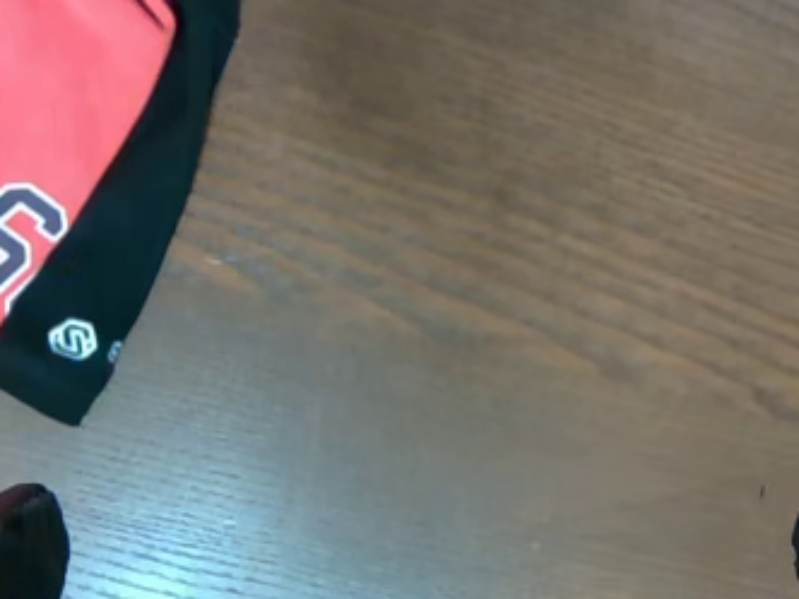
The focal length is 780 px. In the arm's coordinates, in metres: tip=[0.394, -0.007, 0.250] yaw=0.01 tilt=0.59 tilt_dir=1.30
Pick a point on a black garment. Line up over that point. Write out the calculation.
Black garment: pixel (51, 352)
Going straight down, the gripper lands at: (324, 384)
Error right in the picture ≈ -0.113 m
Error up in the picture ≈ 0.014 m
Picture right, in the arm's axes = (cos(yaw), sin(yaw)) = (cos(0.01), sin(0.01)) = (1.000, 0.010)
Picture up, in the arm's axes = (-sin(yaw), cos(yaw)) = (-0.010, 1.000)
Move = error right × picture right + error up × picture up = -0.113 × (1.000, 0.010) + 0.014 × (-0.010, 1.000) = (-0.113, 0.013) m
New position = tip + move = (0.394, -0.007) + (-0.113, 0.013) = (0.281, 0.006) m
Length of the move = √((-0.113)² + 0.013²) = 0.114 m
Already lined up (within 0.02 m)? 0.114 ≥ 0.02, so no
